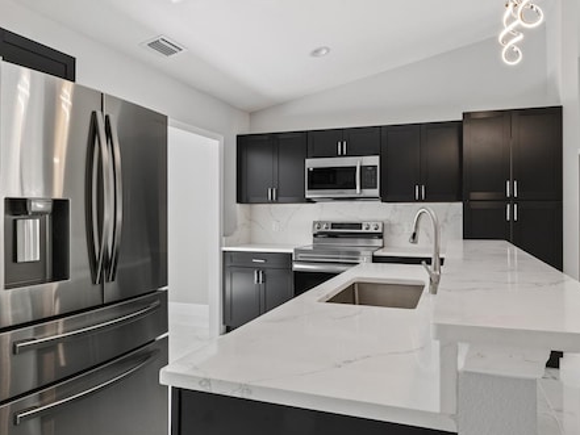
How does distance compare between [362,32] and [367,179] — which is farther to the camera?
[367,179]

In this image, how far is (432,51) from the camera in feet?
14.5

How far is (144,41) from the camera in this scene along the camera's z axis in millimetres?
3127

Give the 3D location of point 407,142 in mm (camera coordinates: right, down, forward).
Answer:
(1169, -746, 4302)

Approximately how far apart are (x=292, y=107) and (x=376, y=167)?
1394 mm

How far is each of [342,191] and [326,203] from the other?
489mm

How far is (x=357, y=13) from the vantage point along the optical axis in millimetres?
3327

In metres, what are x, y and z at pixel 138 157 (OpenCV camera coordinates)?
(-0.74, -0.30, 2.21)

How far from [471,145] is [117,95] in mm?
2949

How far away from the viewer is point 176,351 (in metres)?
4.13

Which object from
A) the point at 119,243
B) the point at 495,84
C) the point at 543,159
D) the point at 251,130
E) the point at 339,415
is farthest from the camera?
the point at 251,130

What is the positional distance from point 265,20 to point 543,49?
280 centimetres

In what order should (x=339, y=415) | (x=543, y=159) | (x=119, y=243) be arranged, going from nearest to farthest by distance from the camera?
(x=339, y=415)
(x=119, y=243)
(x=543, y=159)

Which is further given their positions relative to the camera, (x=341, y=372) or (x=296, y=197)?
(x=296, y=197)

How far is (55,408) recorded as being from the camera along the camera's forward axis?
174 cm

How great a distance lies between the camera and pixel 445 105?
4.50 meters

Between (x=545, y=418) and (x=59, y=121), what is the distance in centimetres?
307

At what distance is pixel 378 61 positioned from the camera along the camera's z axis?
440cm

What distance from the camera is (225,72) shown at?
400 centimetres

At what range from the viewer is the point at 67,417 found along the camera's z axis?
180 cm

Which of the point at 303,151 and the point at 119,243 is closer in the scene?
the point at 119,243

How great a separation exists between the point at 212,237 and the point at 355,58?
7.83 ft

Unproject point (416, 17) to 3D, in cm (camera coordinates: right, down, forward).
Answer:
(105, -165, 356)
